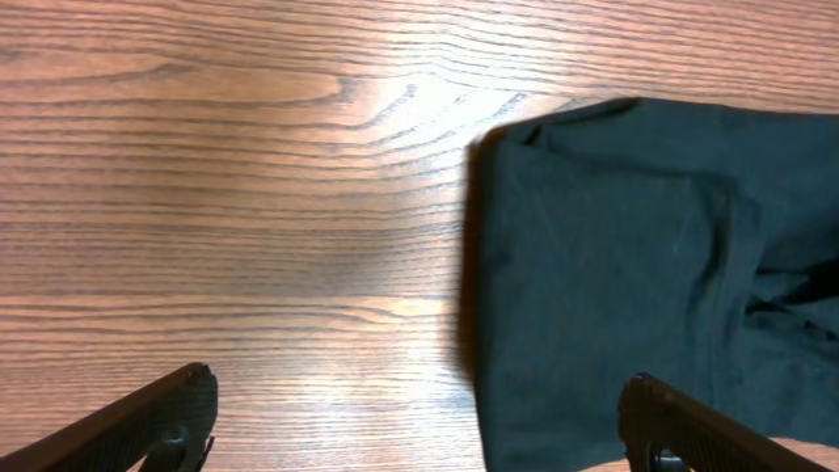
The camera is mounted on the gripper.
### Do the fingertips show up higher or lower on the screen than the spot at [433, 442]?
higher

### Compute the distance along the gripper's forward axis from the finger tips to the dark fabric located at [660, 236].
approximately 5.8 inches

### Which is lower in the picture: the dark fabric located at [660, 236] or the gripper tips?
the gripper tips

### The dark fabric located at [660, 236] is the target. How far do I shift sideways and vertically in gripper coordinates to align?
right 5.4 inches, then down 1.4 inches

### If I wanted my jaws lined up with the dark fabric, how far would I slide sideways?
right 5.4 inches

